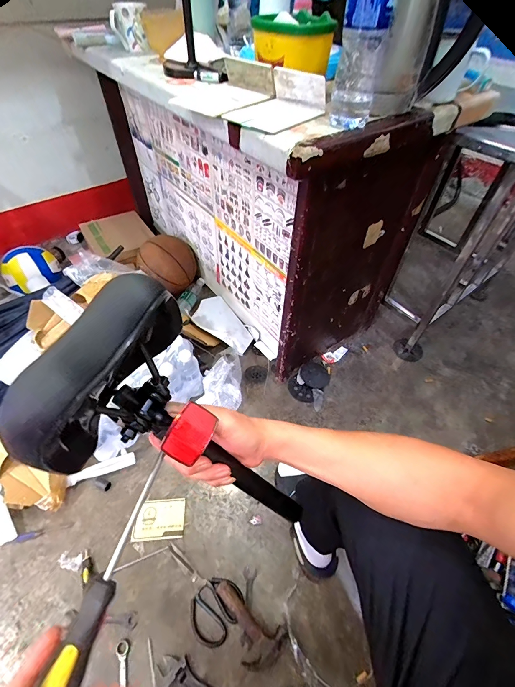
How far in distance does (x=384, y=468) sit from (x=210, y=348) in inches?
34.71

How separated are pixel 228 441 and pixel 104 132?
5.118 ft

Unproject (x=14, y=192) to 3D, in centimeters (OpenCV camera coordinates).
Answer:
(-104.6, -64.8, 135.3)

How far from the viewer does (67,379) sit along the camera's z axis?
18.7cm

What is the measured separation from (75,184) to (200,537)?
5.163 ft

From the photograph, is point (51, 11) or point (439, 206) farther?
point (439, 206)

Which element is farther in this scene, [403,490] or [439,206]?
[439,206]

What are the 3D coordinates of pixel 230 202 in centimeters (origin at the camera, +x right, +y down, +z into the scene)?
(-7.8, -40.3, 89.9)

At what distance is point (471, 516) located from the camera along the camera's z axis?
1.058 feet

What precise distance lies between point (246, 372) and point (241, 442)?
75.8 cm

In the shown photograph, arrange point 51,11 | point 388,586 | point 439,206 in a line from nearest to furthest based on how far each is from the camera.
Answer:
point 388,586, point 51,11, point 439,206

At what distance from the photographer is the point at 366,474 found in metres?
0.353

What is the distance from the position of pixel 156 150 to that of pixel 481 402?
1.442 metres

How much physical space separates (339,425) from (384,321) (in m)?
0.538

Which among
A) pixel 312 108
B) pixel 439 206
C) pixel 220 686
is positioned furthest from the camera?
pixel 439 206

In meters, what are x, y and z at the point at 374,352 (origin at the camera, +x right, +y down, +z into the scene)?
(0.452, 0.033, 1.214)

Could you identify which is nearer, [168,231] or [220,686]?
[220,686]

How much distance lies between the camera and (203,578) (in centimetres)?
75.3

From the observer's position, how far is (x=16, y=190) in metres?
1.354

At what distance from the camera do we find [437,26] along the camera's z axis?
44.8 cm

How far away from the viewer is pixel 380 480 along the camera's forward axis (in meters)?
0.350

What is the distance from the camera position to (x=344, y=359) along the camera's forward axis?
3.861 feet

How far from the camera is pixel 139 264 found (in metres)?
1.226
